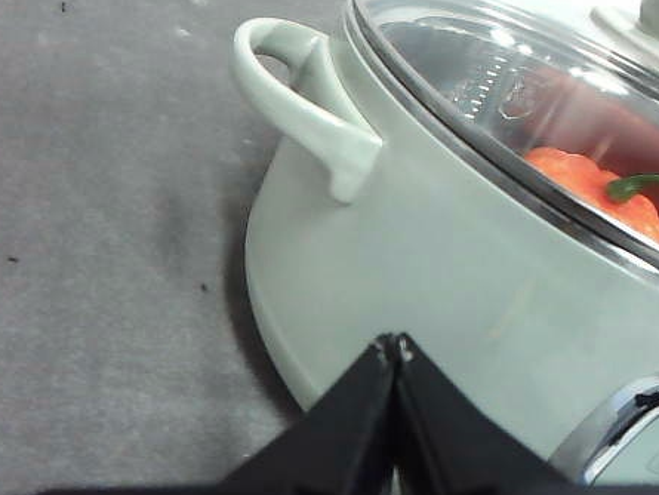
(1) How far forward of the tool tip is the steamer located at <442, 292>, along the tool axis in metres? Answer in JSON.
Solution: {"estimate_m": 0.058}
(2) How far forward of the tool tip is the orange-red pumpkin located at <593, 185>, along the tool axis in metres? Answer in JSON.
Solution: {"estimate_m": 0.162}
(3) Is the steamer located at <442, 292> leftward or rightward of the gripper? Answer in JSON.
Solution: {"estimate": "right"}
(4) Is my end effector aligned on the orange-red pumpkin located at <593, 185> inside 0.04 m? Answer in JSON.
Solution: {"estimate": false}
